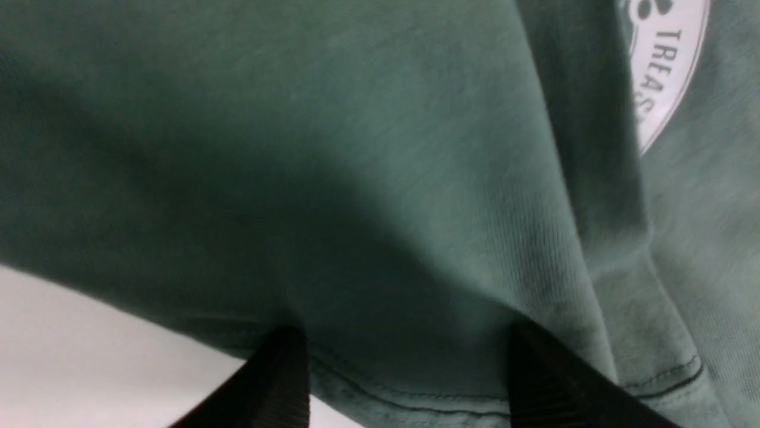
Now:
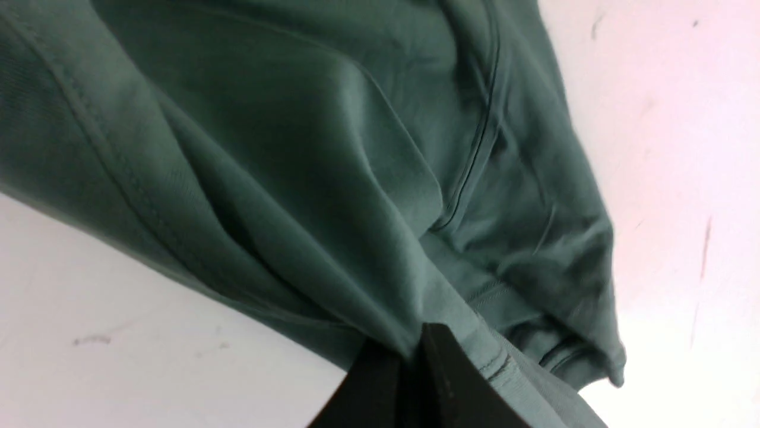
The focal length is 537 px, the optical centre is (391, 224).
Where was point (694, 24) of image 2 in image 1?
out of view
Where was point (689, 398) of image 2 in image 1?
out of view
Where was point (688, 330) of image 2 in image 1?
out of view
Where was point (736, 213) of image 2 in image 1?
out of view
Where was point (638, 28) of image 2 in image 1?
out of view
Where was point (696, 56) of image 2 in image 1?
out of view
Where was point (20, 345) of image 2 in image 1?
out of view
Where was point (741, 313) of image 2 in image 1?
out of view
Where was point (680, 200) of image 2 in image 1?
out of view
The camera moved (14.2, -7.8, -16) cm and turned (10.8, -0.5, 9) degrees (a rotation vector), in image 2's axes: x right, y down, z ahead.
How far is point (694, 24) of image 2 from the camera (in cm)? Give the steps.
Same point in image 1: out of view, so can't triangulate
Depth ≈ 34.1 cm
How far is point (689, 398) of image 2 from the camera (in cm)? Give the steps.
Same point in image 1: out of view, so can't triangulate
Depth ≈ 37.7 cm
